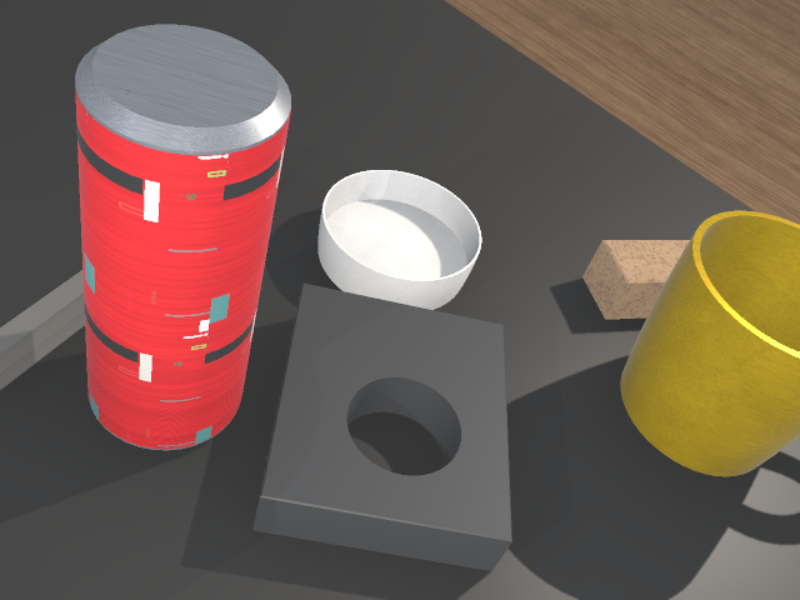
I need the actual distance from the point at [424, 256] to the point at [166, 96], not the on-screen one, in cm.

19

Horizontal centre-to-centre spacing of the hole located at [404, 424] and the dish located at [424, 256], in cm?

11

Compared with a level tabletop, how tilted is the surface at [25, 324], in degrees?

1

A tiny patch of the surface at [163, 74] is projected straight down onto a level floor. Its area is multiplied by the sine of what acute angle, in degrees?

90

